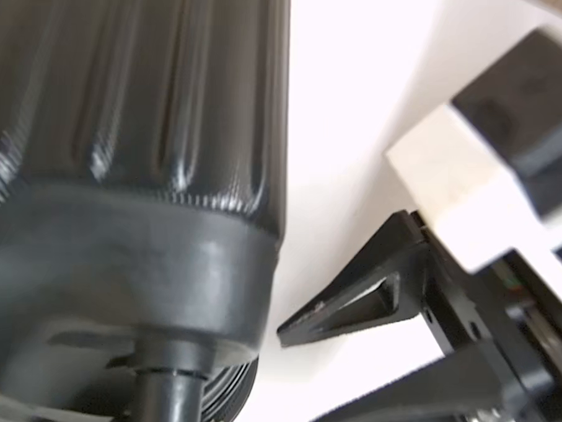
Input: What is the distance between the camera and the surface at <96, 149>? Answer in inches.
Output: Roughly 3.6 inches from the viewpoint.
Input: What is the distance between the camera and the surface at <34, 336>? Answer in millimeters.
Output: Its depth is about 89 millimeters.
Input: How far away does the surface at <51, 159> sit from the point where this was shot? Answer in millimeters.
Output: I'd estimate 90 millimeters.
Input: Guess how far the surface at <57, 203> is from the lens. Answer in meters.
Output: It's about 0.087 meters away.
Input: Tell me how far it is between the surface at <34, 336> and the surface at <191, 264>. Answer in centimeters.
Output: Just about 4.0 centimeters.
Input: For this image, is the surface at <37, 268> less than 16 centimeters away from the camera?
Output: yes
